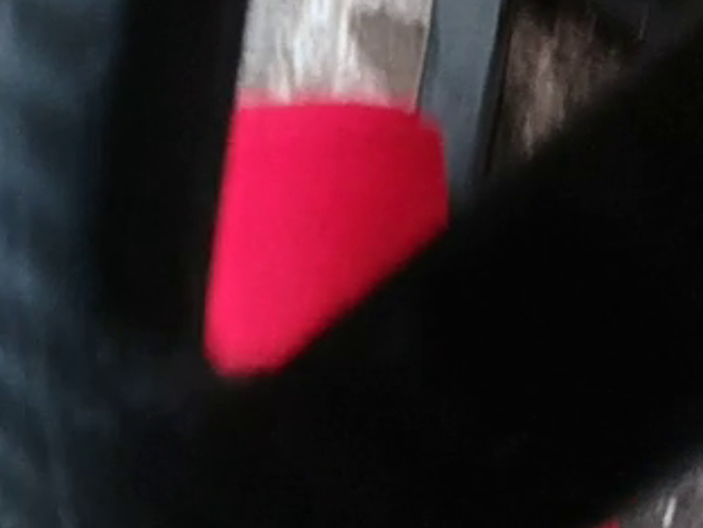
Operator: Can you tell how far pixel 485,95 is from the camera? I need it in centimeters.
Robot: Somewhere near 9.6 cm.
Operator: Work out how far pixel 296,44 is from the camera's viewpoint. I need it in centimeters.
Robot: 9.9 cm from the camera.
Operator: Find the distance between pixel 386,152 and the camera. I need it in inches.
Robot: That's 3.0 in.
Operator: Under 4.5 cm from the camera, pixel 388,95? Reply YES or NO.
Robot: NO
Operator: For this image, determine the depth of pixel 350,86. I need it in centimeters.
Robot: It's roughly 10.0 cm from the lens.
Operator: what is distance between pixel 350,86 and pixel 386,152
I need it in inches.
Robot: The distance is about 1.1 in.
